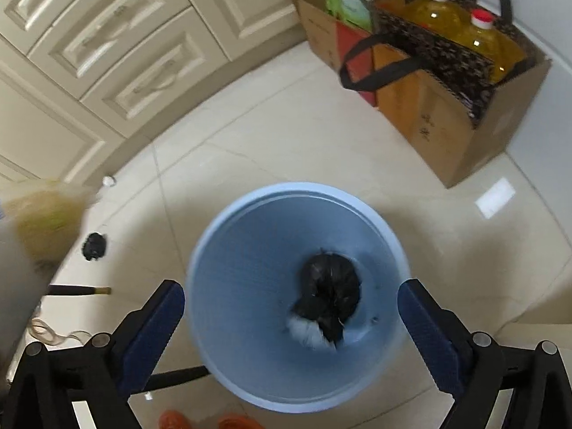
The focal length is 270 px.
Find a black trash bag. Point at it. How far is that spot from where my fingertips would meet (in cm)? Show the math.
Where the fingertips would meet: pixel (291, 280), depth ≈ 12.9 cm
Black trash bag: pixel (330, 283), depth ≈ 41.7 cm
Forward = object depth - fingertip depth = 41.7 - 12.9 = 28.8 cm
Right of the fingertips ≈ 6.5 cm
Down from the fingertips ≈ 8.7 cm
Total distance = √(forward² + right² + down²) = √(28.8² + 6.5² + 8.7²) = 30.8 cm
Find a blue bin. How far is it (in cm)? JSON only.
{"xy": [249, 259], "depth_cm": 37.8}
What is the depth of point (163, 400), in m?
0.48
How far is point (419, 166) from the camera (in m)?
0.52
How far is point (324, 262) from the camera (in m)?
0.43
